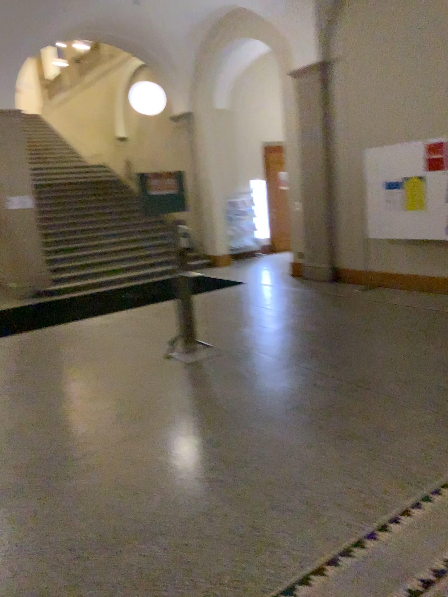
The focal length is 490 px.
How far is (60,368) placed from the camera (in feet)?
15.9

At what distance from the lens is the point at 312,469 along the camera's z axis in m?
2.74

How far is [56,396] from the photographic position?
13.6 feet

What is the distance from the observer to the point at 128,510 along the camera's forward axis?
8.24 feet

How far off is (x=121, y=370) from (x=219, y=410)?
1.38 metres

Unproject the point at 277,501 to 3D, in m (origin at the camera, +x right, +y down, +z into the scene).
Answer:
(0.27, 1.05, 2.48)

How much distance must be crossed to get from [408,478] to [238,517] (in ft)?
3.05

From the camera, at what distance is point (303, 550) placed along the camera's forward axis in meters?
2.14

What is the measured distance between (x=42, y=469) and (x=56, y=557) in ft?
2.87

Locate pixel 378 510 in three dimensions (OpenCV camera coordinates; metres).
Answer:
(0.74, 1.04, 2.35)

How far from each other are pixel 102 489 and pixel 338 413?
1611 millimetres

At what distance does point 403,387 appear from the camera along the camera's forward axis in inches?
146

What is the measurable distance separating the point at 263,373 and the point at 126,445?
145 centimetres

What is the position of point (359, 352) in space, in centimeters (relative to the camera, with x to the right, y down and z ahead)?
(124, 55, 451)

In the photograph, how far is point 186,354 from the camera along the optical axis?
485 centimetres

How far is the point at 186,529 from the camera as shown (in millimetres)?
2326

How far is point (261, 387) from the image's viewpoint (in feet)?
12.9
